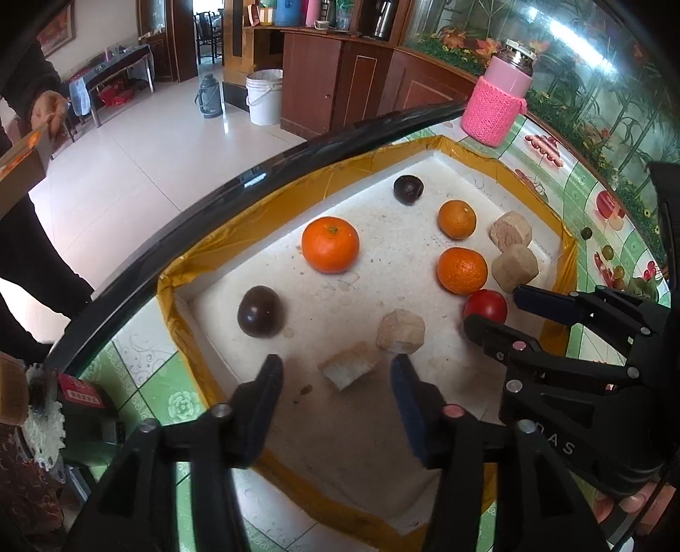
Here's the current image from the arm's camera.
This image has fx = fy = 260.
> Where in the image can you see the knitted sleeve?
(495,106)
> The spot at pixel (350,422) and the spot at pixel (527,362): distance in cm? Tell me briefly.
About 9.1 cm apart.
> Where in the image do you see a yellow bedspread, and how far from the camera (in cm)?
I can't tell, because I don't see any yellow bedspread.
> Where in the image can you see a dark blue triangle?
There isn't a dark blue triangle in this view.
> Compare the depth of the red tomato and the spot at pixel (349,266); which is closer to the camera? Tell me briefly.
The red tomato is nearer the lens.
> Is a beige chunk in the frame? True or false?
true
